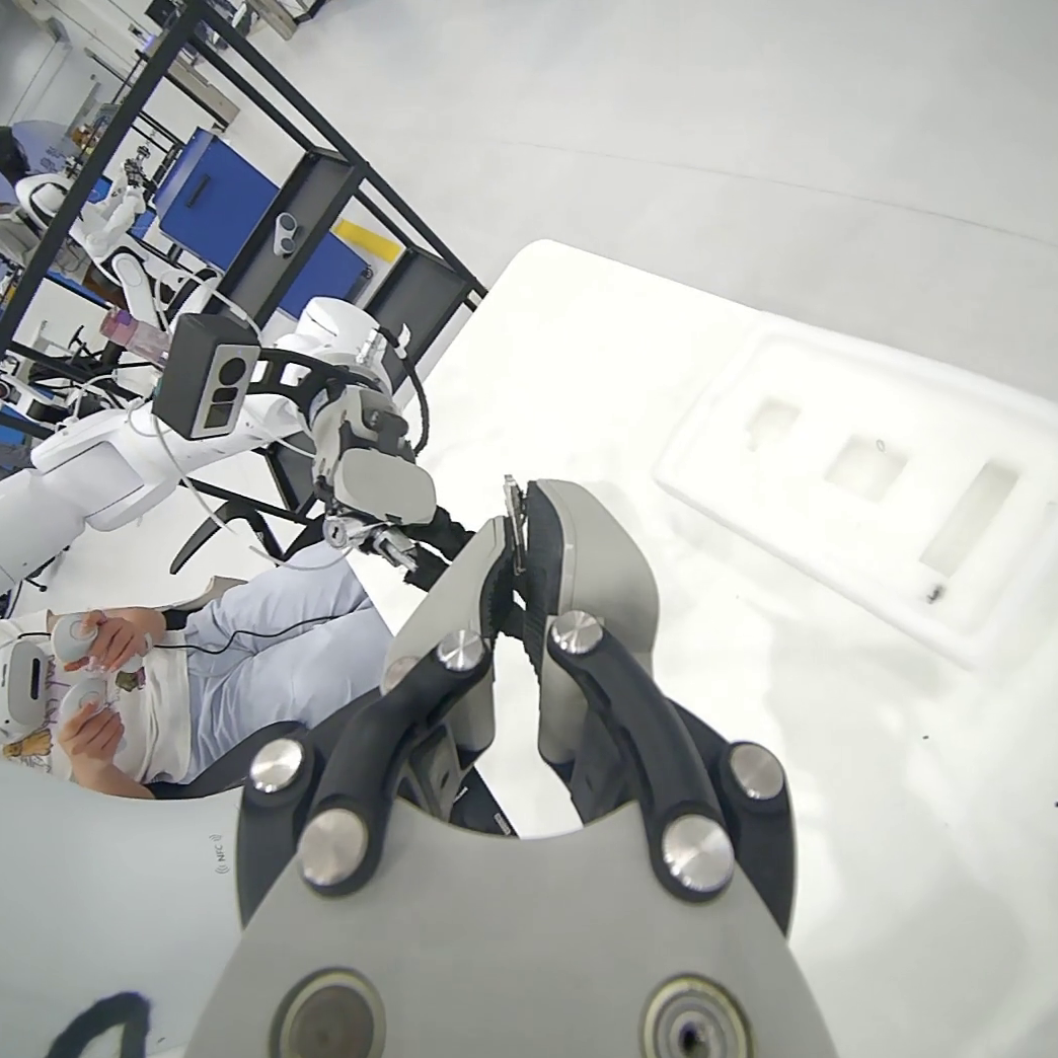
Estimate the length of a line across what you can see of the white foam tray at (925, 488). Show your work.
Real size ≈ 20.6 cm
Opposite edges: (817, 579), (943, 365)
Apparent size = √((943 − 817)² + (579 − 365)²) = 248 px
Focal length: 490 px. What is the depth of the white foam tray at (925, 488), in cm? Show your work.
Distance = focal length × real size ÷ apparent size = 490 × 20.6 ÷ 248 = 40.7 cm
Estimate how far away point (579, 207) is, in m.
1.62
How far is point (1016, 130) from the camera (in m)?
0.96
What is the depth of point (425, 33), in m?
2.83
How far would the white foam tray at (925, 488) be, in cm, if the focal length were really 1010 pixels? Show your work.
Distance = focal length × real size ÷ apparent size = 1010 × 20.6 ÷ 248 = 83.9 cm
